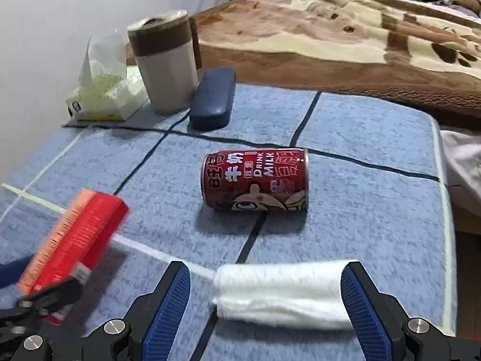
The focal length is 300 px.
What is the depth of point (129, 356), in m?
0.068
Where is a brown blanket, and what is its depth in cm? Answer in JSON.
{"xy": [414, 48], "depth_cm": 66.0}
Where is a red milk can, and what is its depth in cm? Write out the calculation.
Pixel: (255, 181)
Edges: (200, 180), (308, 179)
Size in the image = sqrt((308 - 200)**2 + (180 - 179)**2) = 108 px
Physical size ~ 8.6 cm
Distance from the camera = focal length * physical size / size in the image = 300 * 8.6 / 108 = 23.9 cm
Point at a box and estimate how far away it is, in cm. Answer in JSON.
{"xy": [82, 236], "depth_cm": 19.1}
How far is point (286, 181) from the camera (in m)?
0.226
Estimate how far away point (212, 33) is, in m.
0.799
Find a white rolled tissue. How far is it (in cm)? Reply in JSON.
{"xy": [279, 299], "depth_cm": 18.0}
